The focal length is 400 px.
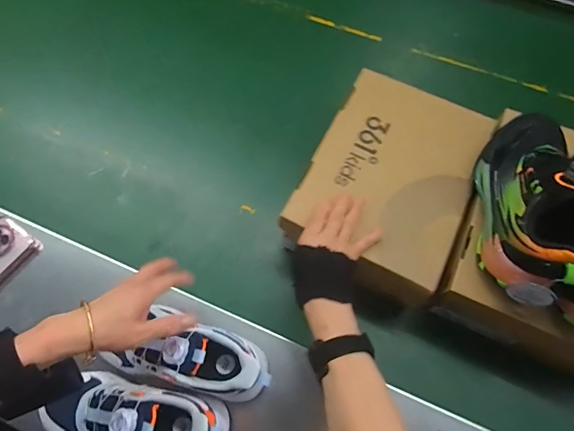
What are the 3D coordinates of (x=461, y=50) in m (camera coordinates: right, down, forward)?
(0.366, -0.345, 0.855)

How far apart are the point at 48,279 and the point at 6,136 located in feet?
1.227

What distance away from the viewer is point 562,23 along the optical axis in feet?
2.656

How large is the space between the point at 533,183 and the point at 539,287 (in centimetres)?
11.2

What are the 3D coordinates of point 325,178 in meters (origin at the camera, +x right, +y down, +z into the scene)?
(0.052, -0.049, 0.543)

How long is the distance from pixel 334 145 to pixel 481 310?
0.940 feet

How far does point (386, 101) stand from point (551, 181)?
0.817 feet

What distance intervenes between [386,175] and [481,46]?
1.613 feet

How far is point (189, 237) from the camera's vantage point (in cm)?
63.6

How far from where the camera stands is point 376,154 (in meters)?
0.569

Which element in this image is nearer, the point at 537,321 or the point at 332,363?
the point at 332,363

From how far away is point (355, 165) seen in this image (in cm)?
55.7

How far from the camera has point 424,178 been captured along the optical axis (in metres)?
0.558

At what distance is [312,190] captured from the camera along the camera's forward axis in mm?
531

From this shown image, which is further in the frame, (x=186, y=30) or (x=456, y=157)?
(x=186, y=30)

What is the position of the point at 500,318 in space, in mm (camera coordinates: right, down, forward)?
(261, 126, 500)

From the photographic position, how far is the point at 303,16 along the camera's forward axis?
0.821 m

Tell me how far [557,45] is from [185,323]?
35.21 inches

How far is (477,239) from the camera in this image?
512 millimetres

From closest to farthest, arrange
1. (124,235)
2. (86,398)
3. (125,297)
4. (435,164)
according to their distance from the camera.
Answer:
1. (125,297)
2. (86,398)
3. (435,164)
4. (124,235)

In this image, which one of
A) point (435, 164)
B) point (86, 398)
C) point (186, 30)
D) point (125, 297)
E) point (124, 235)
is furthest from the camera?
point (186, 30)

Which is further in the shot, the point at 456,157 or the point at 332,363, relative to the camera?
the point at 456,157

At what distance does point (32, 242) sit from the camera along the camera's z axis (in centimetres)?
59.8
